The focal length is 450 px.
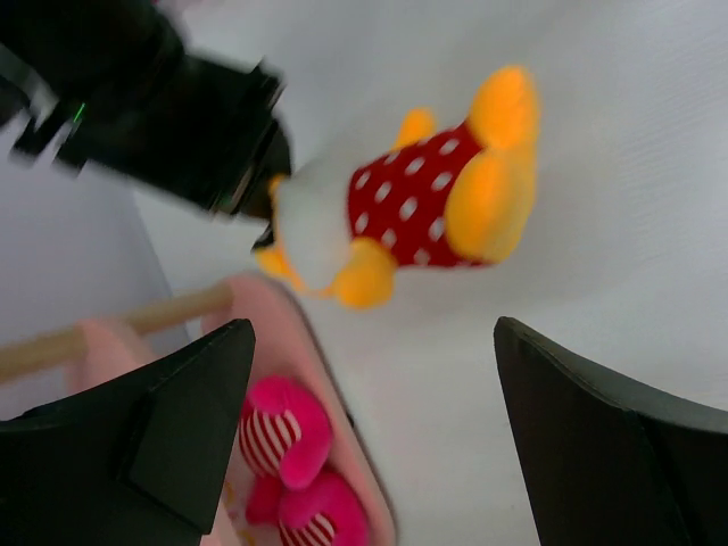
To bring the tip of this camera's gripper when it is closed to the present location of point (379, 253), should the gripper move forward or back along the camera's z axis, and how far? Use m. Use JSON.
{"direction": "forward", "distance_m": 0.074}

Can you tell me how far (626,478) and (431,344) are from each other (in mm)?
350

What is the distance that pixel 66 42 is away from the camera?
0.141m

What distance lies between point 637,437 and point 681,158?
284 millimetres

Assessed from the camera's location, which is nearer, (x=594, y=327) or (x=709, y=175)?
(x=709, y=175)

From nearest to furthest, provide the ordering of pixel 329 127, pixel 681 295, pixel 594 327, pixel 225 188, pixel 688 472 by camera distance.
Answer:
pixel 688 472, pixel 225 188, pixel 681 295, pixel 594 327, pixel 329 127

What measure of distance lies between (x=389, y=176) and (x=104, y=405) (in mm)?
171

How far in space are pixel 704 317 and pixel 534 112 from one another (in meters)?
0.206

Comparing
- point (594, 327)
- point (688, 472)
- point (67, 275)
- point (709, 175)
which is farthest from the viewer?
point (67, 275)

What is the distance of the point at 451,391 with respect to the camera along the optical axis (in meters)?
0.421

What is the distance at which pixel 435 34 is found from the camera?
0.351m

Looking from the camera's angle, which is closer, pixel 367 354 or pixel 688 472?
pixel 688 472

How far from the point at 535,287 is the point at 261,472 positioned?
33.7 cm

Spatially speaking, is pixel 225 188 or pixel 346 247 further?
pixel 346 247

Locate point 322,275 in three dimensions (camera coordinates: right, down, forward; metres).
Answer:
(-0.025, 0.001, 0.238)

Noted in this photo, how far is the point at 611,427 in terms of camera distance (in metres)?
0.076

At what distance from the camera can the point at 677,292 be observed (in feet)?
0.986

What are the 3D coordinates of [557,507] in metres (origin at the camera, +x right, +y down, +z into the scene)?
(0.042, 0.053, 0.099)

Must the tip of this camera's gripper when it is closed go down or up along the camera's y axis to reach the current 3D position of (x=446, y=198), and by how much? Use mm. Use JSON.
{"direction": "up", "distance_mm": 53}

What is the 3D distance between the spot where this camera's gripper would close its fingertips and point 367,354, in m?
0.325

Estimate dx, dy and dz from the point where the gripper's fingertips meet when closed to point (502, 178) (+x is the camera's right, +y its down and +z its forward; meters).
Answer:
(0.053, -0.058, 0.033)

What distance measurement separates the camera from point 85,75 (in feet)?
0.503

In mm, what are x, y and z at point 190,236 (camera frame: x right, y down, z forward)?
(-241, -51, 595)

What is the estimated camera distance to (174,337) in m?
0.672

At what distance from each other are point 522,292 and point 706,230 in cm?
12.9

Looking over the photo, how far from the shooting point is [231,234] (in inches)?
21.48

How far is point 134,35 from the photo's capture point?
15.5cm
